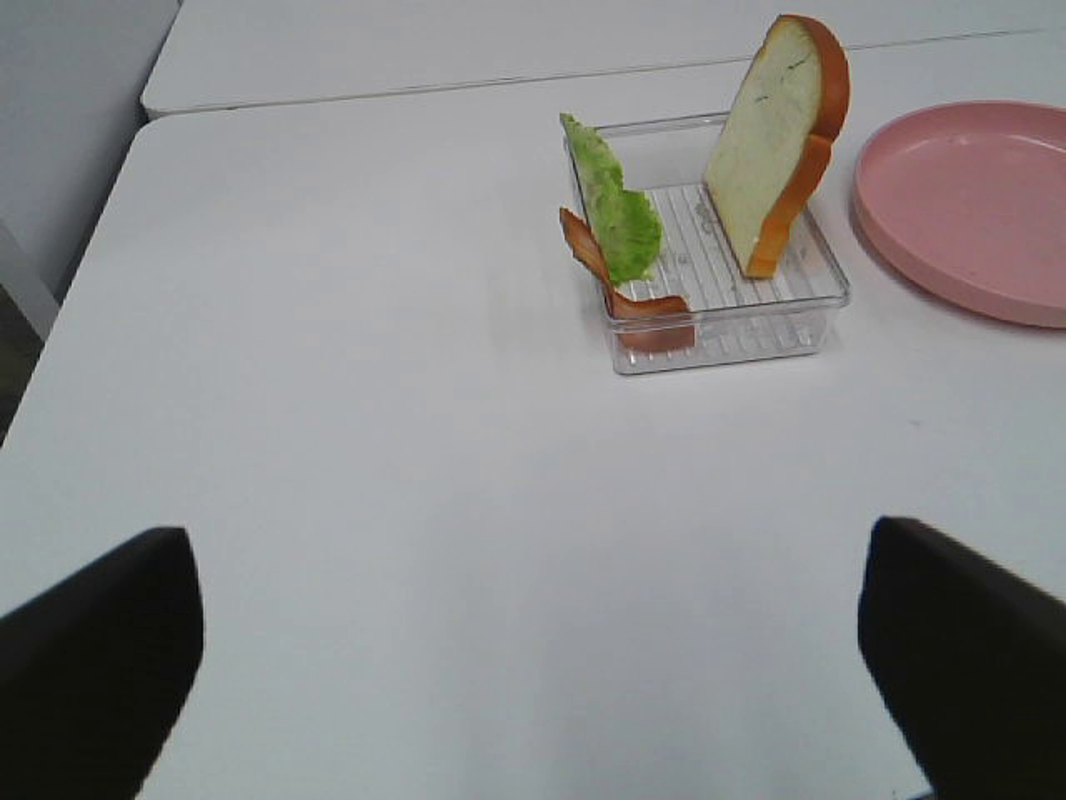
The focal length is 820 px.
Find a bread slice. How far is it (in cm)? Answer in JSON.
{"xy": [768, 165], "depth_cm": 49.5}
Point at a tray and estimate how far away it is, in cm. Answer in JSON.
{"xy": [742, 320], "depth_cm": 45.9}
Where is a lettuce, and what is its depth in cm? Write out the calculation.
Location: (623, 220)
Endpoints: (586, 126), (646, 276)
Apparent span = √((646 - 586)² + (276 - 126)²) = 162 px
True span ≈ 10.1 cm
Depth = focal length · true span / apparent span = 820 · 10.1 / 162 = 51.1 cm
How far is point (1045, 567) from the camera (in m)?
0.383
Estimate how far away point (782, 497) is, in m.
0.416
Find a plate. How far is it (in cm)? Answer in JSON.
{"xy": [960, 182], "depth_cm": 56.8}
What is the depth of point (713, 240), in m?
0.551
